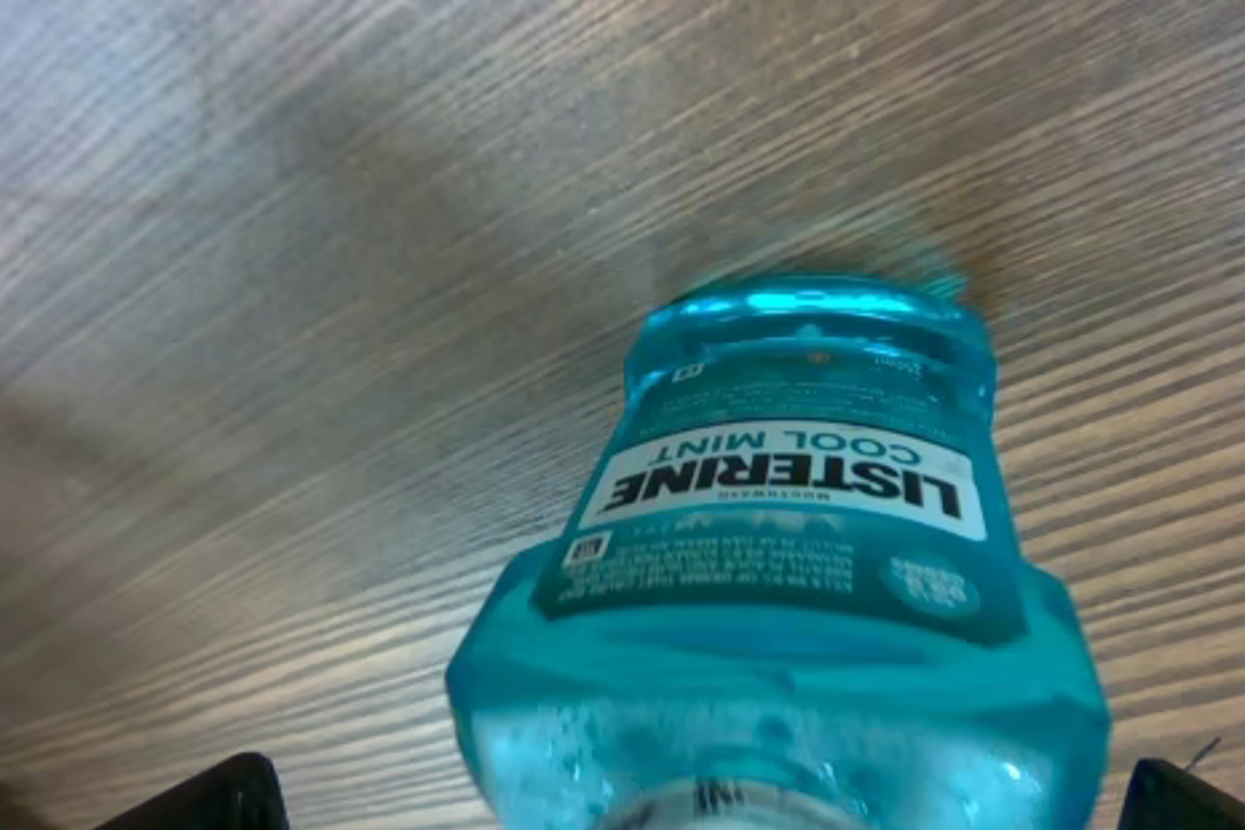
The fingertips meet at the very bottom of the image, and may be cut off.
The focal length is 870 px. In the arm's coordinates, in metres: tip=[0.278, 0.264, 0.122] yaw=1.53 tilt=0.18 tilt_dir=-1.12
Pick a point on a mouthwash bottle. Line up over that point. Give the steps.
Mouthwash bottle: pixel (777, 694)
Going straight down, the gripper lands at: (790, 359)
Gap right in the image ≈ 0.007 m
Gap up in the image ≈ 0.017 m, after correcting for the viewing angle (in raw pixels, the point is below the landing spot)
Image right, in the arm's axes = (cos(yaw), sin(yaw)) = (cos(1.53), sin(1.53)) = (0.041, 0.999)
Image up, in the arm's axes = (-sin(yaw), cos(yaw)) = (-0.999, 0.041)
Move = gap right × image right + gap up × image up = 0.007 × (0.041, 0.999) + 0.017 × (-0.999, 0.041) = (-0.017, 0.008) m
Goal = tip + move = (0.278, 0.264) + (-0.017, 0.008) = (0.261, 0.272) m
Length of the move = √((-0.017)² + 0.008²) = 0.019 m
Lined up before the move (within 0.02 m)? 0.019 < 0.02, so yes
